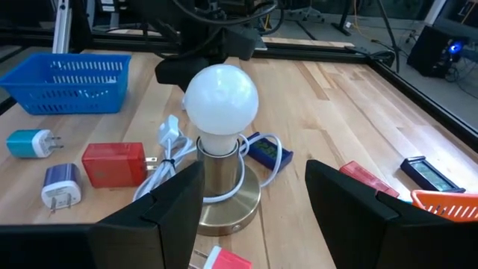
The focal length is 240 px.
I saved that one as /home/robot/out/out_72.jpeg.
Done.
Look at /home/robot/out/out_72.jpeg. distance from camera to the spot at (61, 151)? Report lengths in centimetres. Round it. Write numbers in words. Thirty-one centimetres.
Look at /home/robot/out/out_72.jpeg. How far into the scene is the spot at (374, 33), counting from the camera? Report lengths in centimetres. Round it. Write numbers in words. Three hundred seventy-four centimetres.
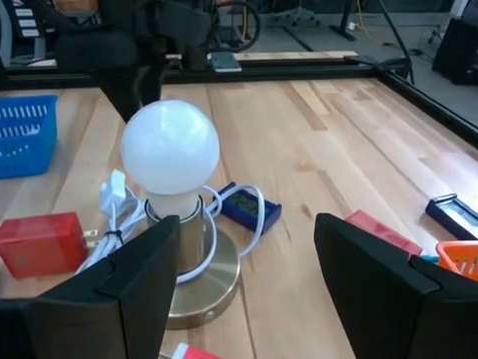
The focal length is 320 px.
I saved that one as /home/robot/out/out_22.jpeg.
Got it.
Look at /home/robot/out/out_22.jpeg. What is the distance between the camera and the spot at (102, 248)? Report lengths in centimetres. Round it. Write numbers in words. Twenty-five centimetres.
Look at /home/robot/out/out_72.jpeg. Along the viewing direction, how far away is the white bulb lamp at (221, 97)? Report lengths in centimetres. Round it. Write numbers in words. Eighteen centimetres.
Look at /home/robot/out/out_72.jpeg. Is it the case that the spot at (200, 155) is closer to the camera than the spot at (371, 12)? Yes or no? Yes.
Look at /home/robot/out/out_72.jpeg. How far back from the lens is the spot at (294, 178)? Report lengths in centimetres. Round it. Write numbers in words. Thirty-one centimetres.
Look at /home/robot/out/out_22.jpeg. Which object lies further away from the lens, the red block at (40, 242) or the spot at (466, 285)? The red block at (40, 242).
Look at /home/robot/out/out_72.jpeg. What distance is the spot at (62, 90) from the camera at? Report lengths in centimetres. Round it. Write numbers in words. Thirty-four centimetres.
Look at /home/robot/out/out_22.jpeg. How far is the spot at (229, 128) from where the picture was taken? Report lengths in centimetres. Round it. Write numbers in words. Forty-eight centimetres.
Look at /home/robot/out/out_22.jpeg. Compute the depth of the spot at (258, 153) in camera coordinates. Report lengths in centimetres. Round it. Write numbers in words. Forty-three centimetres.
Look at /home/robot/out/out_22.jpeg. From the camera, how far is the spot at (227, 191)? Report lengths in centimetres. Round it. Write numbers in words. Thirty-two centimetres.
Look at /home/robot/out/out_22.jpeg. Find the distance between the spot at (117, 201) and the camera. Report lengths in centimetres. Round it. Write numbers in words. Twenty-nine centimetres.
